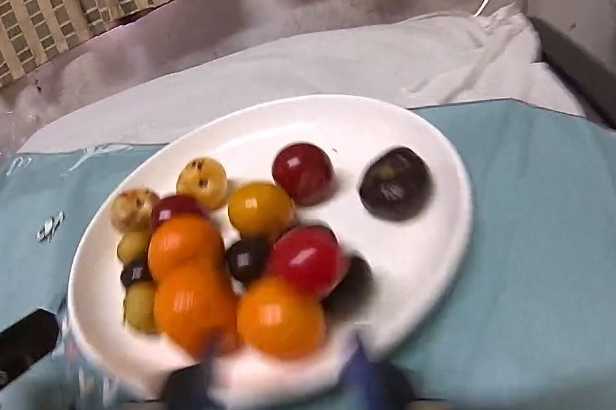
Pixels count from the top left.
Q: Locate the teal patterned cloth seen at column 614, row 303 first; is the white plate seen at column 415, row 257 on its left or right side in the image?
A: Left.
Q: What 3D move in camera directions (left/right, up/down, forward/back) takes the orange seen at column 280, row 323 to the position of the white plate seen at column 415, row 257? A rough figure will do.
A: 3 in right, 1 in up, 1 in forward.
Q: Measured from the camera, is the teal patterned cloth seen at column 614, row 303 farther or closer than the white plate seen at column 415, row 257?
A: Closer.
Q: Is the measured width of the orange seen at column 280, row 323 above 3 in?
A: Nope.
